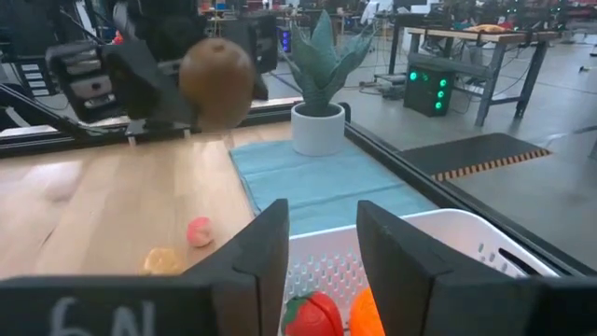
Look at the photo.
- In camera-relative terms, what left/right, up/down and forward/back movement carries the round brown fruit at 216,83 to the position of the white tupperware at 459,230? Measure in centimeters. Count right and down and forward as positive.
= [+19.2, +10.9, +6.0]
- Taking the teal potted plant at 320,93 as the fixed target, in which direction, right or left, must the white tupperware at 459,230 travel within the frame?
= left
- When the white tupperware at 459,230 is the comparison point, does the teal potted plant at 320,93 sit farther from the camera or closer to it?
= farther
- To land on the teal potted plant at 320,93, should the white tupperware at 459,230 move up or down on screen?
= up
